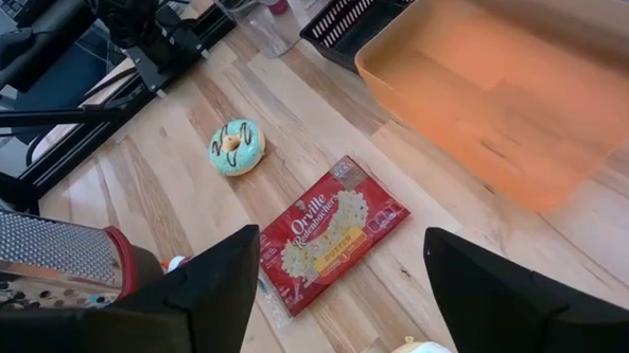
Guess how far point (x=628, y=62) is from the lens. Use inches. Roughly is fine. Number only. 13
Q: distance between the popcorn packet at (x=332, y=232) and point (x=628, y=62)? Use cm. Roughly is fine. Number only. 33
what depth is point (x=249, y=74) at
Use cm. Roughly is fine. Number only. 56
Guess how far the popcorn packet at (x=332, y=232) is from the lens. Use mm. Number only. 371
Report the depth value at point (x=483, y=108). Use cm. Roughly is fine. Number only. 39
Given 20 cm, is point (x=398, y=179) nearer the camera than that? nope
